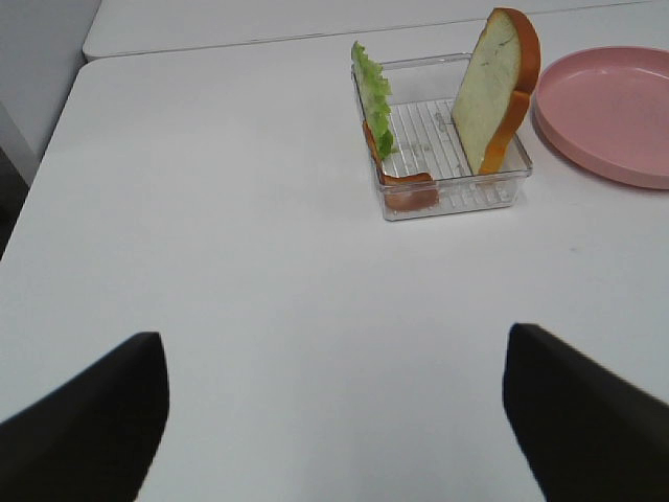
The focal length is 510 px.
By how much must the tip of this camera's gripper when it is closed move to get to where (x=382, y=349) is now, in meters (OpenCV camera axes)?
(0.038, 0.060, 0.269)

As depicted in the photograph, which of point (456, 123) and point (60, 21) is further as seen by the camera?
point (60, 21)

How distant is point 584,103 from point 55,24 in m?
0.626

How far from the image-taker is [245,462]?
342 mm

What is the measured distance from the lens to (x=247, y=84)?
2.063 ft

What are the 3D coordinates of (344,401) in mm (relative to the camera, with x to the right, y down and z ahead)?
(8, 122, 365)

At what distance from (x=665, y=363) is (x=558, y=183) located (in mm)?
187

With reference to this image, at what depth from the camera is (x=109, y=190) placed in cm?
51.9

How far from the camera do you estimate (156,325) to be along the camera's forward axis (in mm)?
414

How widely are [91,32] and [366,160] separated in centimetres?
46.7

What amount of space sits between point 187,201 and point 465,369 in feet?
0.981

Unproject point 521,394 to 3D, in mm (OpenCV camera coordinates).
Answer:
(41, 36, 112)

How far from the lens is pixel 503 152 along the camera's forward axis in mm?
466

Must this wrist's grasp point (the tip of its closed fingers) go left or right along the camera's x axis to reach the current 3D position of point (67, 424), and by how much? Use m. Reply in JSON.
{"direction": "left", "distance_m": 0.040}

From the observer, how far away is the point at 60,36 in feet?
2.113

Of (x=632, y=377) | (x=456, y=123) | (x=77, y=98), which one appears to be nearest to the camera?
(x=632, y=377)

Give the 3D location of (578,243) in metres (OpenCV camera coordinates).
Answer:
(0.212, 0.013, 0.448)

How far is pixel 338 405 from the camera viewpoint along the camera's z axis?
1.194 feet

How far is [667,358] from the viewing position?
0.375m

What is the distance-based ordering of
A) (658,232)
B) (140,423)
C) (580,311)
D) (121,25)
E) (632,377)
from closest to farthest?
1. (140,423)
2. (632,377)
3. (580,311)
4. (658,232)
5. (121,25)

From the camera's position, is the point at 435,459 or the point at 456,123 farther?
the point at 456,123

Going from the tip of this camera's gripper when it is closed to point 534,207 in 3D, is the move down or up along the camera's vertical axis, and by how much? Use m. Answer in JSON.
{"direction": "up", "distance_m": 0.051}

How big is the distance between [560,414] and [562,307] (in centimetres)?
34.1

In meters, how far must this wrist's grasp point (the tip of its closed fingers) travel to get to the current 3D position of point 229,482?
0.260

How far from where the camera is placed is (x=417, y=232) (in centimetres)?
46.5

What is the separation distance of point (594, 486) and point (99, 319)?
40.8cm

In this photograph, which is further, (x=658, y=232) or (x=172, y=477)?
(x=658, y=232)
